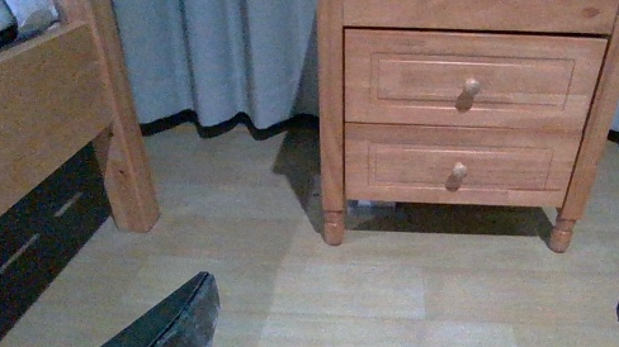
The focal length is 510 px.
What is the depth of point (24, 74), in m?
0.591
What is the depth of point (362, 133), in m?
0.784
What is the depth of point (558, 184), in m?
0.814
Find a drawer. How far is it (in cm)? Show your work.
Pixel: (424, 77)
Opposite edges: (345, 74), (594, 84)
Apparent span = √((594 − 345)² + (84 − 74)²) = 249 px
True span ≈ 35.7 cm
Distance = focal length × true span / apparent span = 510 × 35.7 / 249 = 73.1 cm
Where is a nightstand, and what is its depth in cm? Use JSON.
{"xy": [475, 52], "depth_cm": 71.5}
